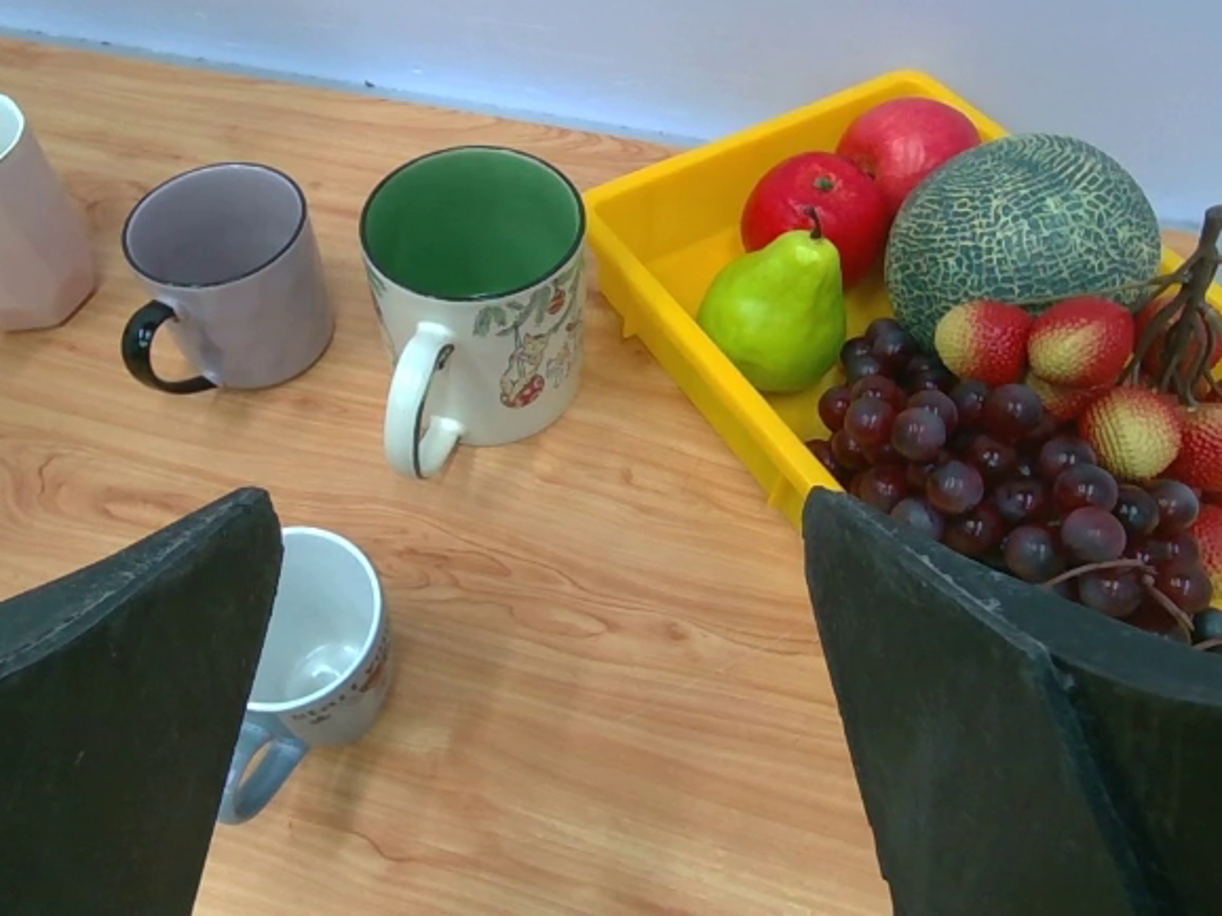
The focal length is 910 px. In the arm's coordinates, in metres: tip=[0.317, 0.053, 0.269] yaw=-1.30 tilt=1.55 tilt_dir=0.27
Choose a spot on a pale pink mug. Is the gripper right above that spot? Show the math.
Pale pink mug: at (13, 210)
Where the gripper would land: (537, 865)
Offset right in the image ≈ -0.263 m
Offset up in the image ≈ 0.278 m
Image right, in the arm's axes = (cos(yaw), sin(yaw)) = (cos(-1.30), sin(-1.30)) = (0.267, -0.964)
Image up, in the arm's axes = (-sin(yaw), cos(yaw)) = (0.964, 0.267)
Move = offset right × image right + offset up × image up = -0.263 × (0.267, -0.964) + 0.278 × (0.964, 0.267) = (0.198, 0.328) m
Goal = tip + move = (0.317, 0.053) + (0.198, 0.328) = (0.515, 0.381) m
Distance to move = √(0.198² + 0.328²) = 0.383 m
Lined up (within 0.02 m)? 0.383 ≥ 0.02, so no
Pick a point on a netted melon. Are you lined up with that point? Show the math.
Netted melon: at (1026, 224)
Where the gripper would land: (537, 865)
Offset right in the image ≈ 0.214 m
Offset up in the image ≈ 0.228 m
Image right, in the arm's axes = (cos(yaw), sin(yaw)) = (cos(-1.30), sin(-1.30)) = (0.267, -0.964)
Image up, in the arm's axes = (-sin(yaw), cos(yaw)) = (0.964, 0.267)
Move = offset right × image right + offset up × image up = 0.214 × (0.267, -0.964) + 0.228 × (0.964, 0.267) = (0.277, -0.145) m
Goal = tip + move = (0.317, 0.053) + (0.277, -0.145) = (0.594, -0.092) m
Distance to move = √(0.277² + (-0.145)²) = 0.313 m
Lined up (within 0.02 m)? 0.313 ≥ 0.02, so no
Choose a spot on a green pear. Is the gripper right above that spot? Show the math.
Green pear: at (771, 309)
Where the gripper would land: (537, 865)
Offset right in the image ≈ 0.110 m
Offset up in the image ≈ 0.226 m
Image right, in the arm's axes = (cos(yaw), sin(yaw)) = (cos(-1.30), sin(-1.30)) = (0.267, -0.964)
Image up, in the arm's axes = (-sin(yaw), cos(yaw)) = (0.964, 0.267)
Move = offset right × image right + offset up × image up = 0.110 × (0.267, -0.964) + 0.226 × (0.964, 0.267) = (0.247, -0.046) m
Goal = tip + move = (0.317, 0.053) + (0.247, -0.046) = (0.564, 0.007) m
Distance to move = √(0.247² + (-0.046)²) = 0.251 m
Lined up (within 0.02 m)? 0.251 ≥ 0.02, so no
